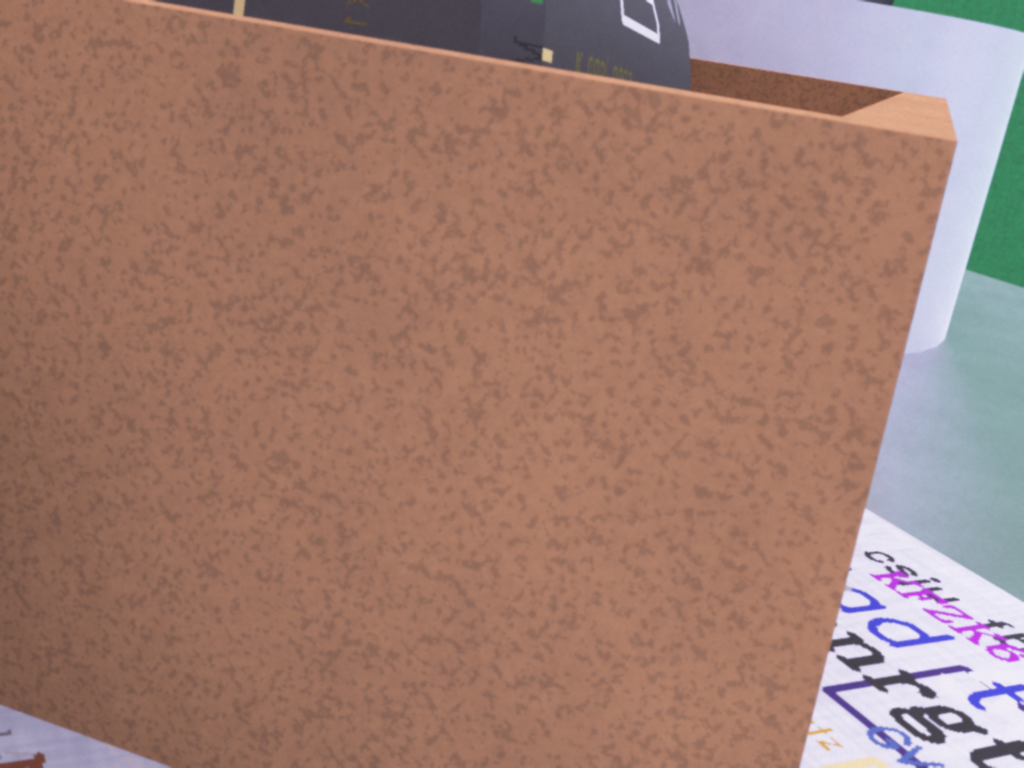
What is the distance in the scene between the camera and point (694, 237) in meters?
0.096

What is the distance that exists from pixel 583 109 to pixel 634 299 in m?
0.016

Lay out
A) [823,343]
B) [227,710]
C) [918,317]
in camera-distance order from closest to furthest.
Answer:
[823,343], [227,710], [918,317]

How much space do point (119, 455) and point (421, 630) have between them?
0.113 feet

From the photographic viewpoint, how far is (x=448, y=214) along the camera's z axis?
0.102 m

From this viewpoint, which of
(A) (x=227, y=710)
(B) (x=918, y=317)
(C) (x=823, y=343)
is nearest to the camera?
(C) (x=823, y=343)

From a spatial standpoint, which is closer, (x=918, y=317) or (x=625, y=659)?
(x=625, y=659)

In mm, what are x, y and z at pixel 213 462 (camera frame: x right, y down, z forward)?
(-28, 7, 115)

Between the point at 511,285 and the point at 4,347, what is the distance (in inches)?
2.11

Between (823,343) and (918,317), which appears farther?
(918,317)

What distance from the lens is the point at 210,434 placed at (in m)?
0.115

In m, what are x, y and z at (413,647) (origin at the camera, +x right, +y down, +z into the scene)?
(-0.009, 0.024, 0.113)

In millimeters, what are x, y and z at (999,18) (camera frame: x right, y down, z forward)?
(1152, -864, 2880)

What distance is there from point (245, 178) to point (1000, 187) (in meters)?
3.125

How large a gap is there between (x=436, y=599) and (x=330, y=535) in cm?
1.2

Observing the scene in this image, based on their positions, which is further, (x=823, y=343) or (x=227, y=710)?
(x=227, y=710)

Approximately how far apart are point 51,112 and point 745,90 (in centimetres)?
19.4

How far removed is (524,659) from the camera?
109 millimetres

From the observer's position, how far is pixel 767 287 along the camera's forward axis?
9.5 cm

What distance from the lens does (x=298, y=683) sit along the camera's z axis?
0.388 ft

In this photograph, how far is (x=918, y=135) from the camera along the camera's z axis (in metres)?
0.089

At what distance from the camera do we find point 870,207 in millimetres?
91

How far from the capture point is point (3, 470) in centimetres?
12.4
